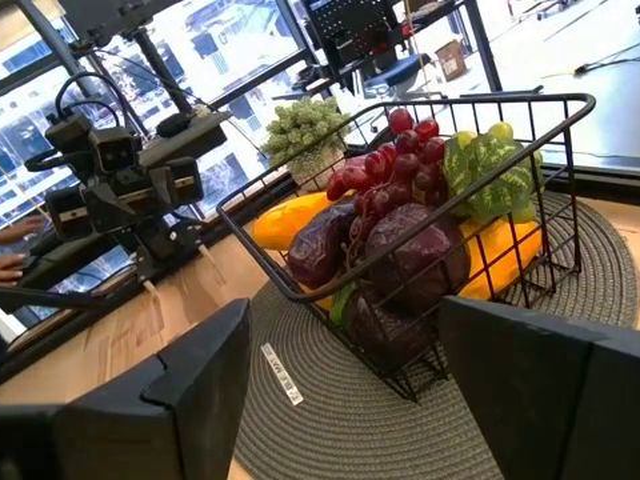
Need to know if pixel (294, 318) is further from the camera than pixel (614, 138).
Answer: no
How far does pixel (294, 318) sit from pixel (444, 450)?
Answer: 21.7 cm
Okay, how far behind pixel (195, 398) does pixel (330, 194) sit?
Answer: 33.2 cm
